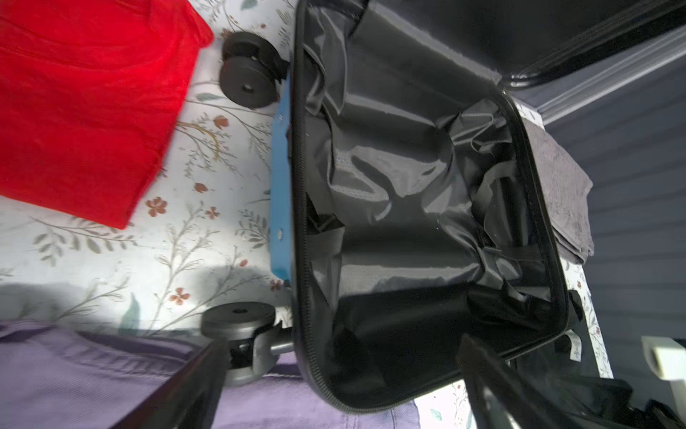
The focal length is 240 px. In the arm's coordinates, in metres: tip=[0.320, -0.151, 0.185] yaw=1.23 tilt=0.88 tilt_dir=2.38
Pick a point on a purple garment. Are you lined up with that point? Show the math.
Purple garment: at (75, 379)
Going straight down, the gripper lands at: (303, 338)
Offset right in the picture ≈ -0.122 m
Offset up in the picture ≈ -0.025 m
Picture right, in the arm's axes = (cos(yaw), sin(yaw)) = (cos(1.23), sin(1.23)) = (0.334, 0.942)
Picture up, in the arm's axes = (-sin(yaw), cos(yaw)) = (-0.942, 0.334)
Move = offset right × picture right + offset up × picture up = -0.122 × (0.334, 0.942) + (-0.025) × (-0.942, 0.334) = (-0.017, -0.123) m
Target = tip + move = (0.320, -0.151) + (-0.017, -0.123) = (0.303, -0.274) m
Length of the move = √((-0.017)² + (-0.123)²) = 0.124 m
Lined up (within 0.02 m)? 0.124 ≥ 0.02, so no
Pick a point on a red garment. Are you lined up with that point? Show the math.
Red garment: at (98, 60)
Going straight down, the gripper lands at: (303, 338)
Offset right in the picture ≈ -0.164 m
Offset up in the picture ≈ 0.206 m
Picture right, in the arm's axes = (cos(yaw), sin(yaw)) = (cos(1.23), sin(1.23)) = (0.334, 0.942)
Picture up, in the arm's axes = (-sin(yaw), cos(yaw)) = (-0.942, 0.334)
Move = offset right × picture right + offset up × picture up = -0.164 × (0.334, 0.942) + 0.206 × (-0.942, 0.334) = (-0.249, -0.086) m
Target = tip + move = (0.320, -0.151) + (-0.249, -0.086) = (0.071, -0.237) m
Length of the move = √((-0.249)² + (-0.086)²) = 0.263 m
Lined up (within 0.02 m)? 0.263 ≥ 0.02, so no
